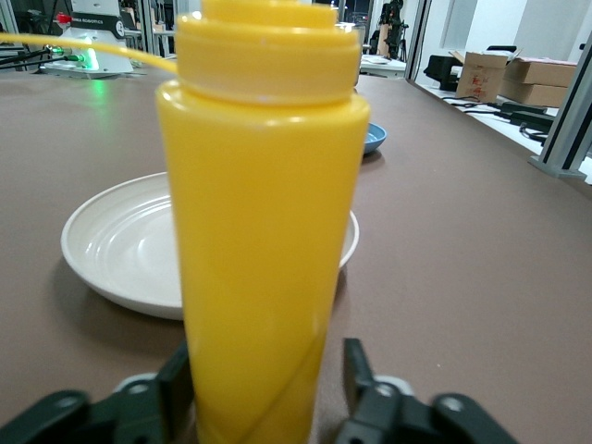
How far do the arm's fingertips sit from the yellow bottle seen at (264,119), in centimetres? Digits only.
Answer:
12.9
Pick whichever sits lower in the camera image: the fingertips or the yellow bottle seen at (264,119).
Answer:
the fingertips
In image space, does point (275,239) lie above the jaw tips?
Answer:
yes
